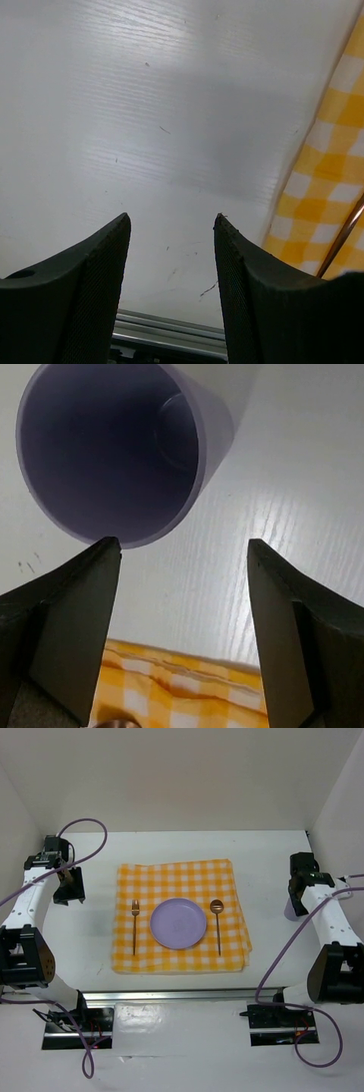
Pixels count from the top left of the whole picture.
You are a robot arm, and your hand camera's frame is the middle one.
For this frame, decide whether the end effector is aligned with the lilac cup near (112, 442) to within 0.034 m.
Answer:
nope
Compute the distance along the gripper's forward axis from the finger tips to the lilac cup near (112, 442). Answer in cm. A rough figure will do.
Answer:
10 cm
